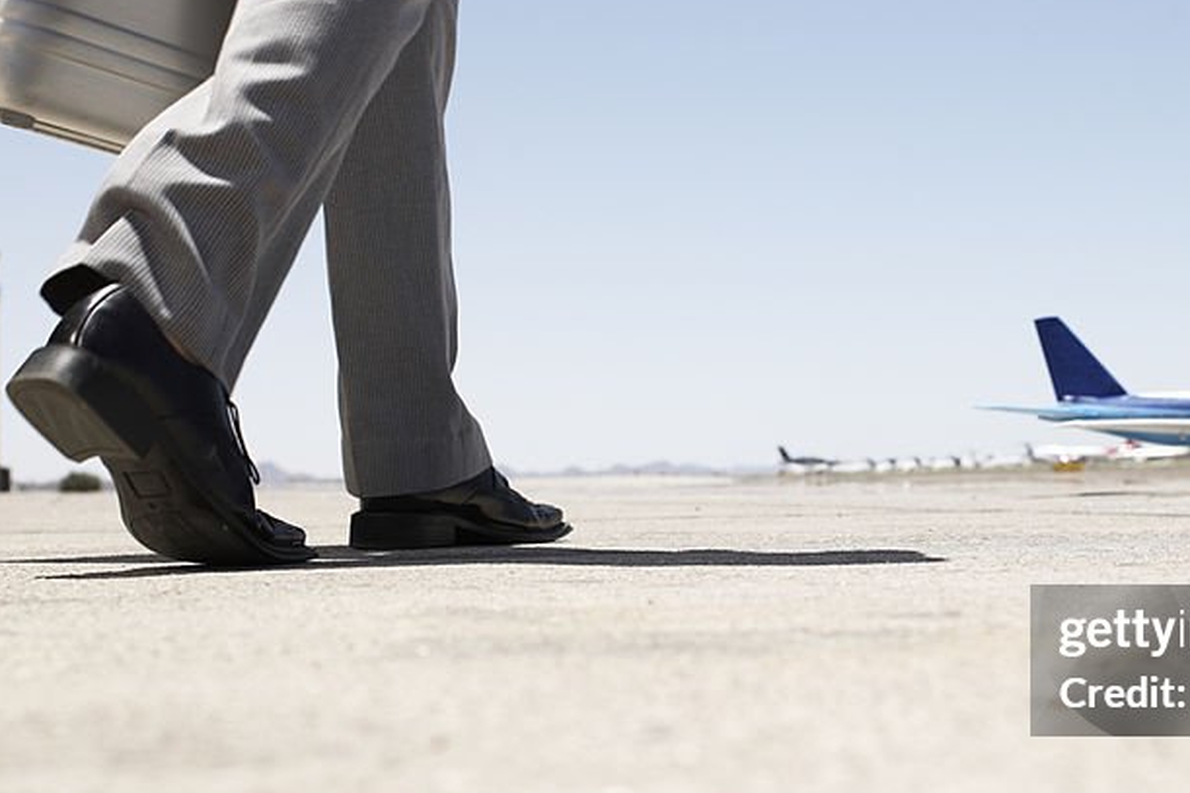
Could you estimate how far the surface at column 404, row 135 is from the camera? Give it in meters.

Relative to the camera, the surface at column 404, row 135 sits at a depth of 2.220 m.

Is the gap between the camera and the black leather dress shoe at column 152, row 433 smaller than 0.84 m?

Nope

